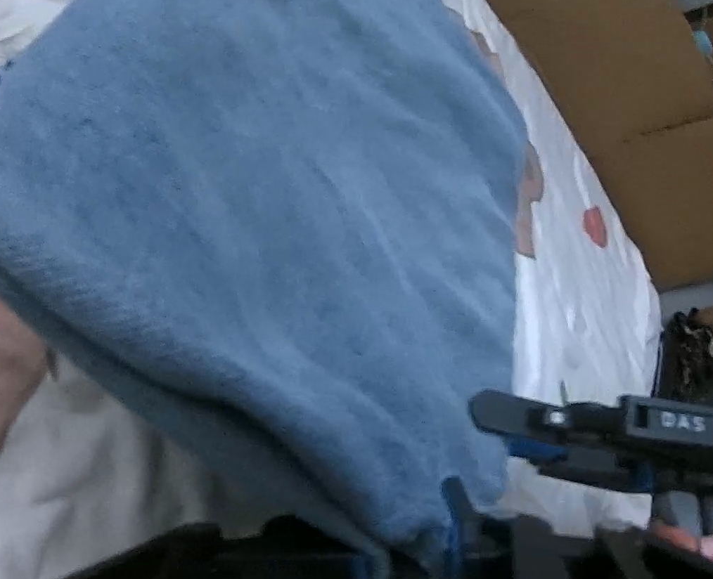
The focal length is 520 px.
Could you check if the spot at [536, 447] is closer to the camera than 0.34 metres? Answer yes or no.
Yes
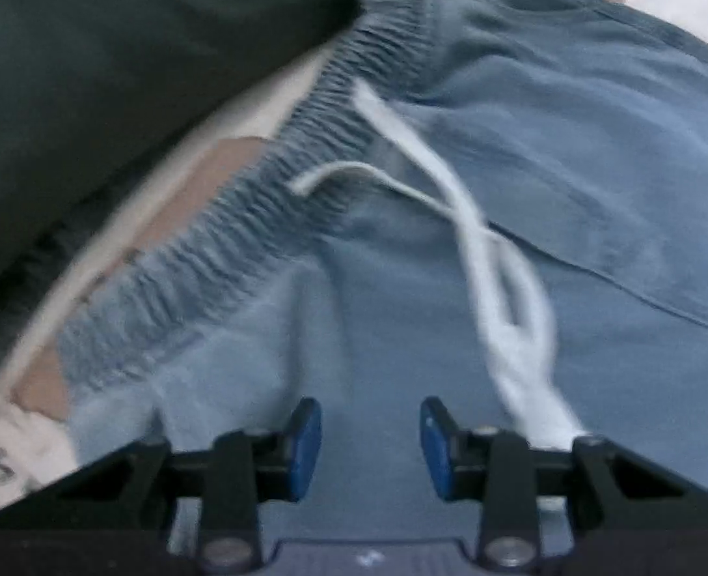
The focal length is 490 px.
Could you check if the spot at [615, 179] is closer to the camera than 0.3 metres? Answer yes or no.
Yes
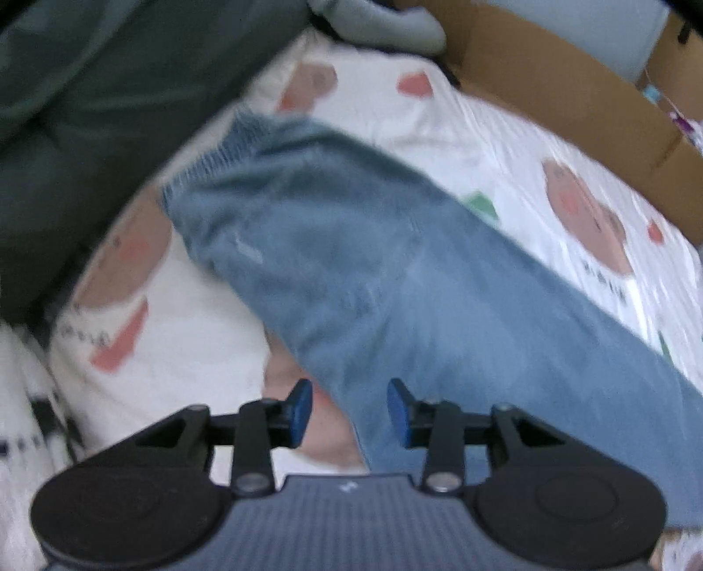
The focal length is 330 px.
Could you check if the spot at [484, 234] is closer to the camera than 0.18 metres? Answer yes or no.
No
